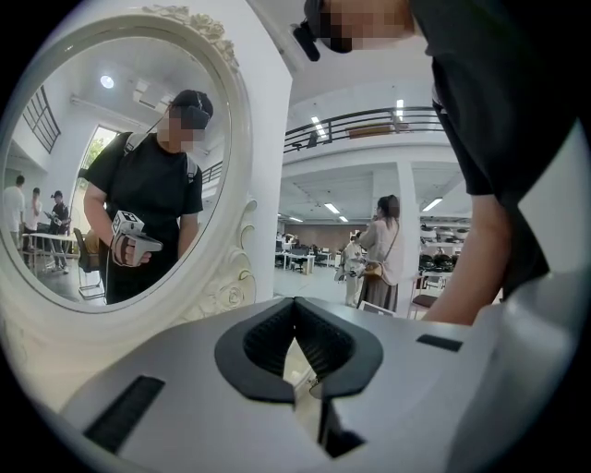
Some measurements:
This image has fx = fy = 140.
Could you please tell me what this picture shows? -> It is a wide-angle view over a gripper in a bright indoor space, with a person in black beside an ornate white mirror and other people in the background.
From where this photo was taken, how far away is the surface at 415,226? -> 1.6 m
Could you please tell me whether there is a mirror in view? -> Yes, there is a mirror in view.
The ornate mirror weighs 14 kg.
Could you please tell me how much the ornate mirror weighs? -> It weighs 14 kg.
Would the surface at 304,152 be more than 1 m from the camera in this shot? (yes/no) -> Yes
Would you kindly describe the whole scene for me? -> A grey gripper with black jaws fills the foreground, and an oval mirror with a decorative white frame stands on the left, reflecting a person in a black T-shirt and cap who is holding a device. Behind it is a large white room with ceiling lights, a railed upper level, and desks. A person with tied-back hair stands in the middle distance, and more people can be seen in the mirror.
